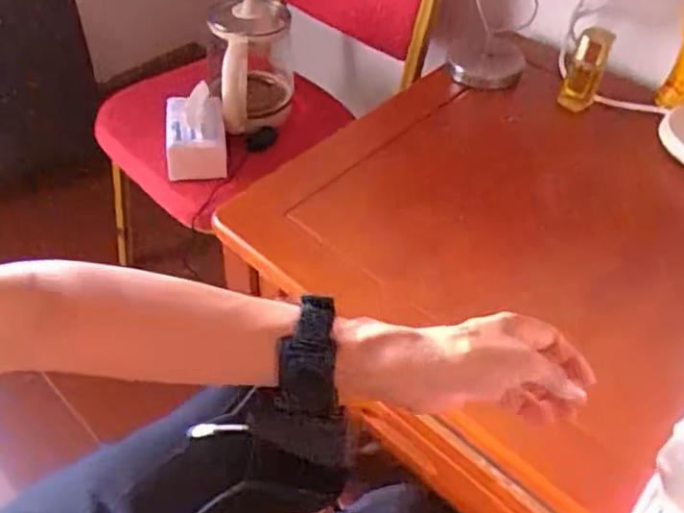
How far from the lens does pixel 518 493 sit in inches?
25.23

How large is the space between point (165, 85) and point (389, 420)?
0.670 metres

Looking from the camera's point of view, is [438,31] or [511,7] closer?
[511,7]

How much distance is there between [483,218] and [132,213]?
588 millimetres

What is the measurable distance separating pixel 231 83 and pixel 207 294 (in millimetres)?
698

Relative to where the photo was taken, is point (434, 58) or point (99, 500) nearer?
point (99, 500)

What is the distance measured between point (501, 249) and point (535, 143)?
15.9 cm

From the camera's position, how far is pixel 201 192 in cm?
98.4

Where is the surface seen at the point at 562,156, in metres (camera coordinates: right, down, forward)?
(0.308, -0.142, 0.940)

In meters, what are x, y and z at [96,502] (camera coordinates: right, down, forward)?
(-0.222, 0.222, 0.578)

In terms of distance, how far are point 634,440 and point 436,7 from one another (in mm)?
772

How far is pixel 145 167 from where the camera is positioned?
101.6 cm

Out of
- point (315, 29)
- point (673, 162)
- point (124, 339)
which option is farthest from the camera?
point (315, 29)

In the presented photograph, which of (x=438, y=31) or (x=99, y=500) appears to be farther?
(x=438, y=31)

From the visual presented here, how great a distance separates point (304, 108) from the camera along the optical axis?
1.148 metres

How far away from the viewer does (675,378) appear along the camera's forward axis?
0.849 m

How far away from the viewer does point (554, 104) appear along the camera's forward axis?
3.220 ft

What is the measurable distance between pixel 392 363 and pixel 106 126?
2.608ft

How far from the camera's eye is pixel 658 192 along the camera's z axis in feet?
2.936

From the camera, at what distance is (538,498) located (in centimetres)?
62.8

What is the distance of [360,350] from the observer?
1.323 ft

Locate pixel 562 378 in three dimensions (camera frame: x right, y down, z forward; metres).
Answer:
(0.140, 0.078, 0.429)

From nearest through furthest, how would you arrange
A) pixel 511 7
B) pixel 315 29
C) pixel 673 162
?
pixel 673 162 < pixel 511 7 < pixel 315 29
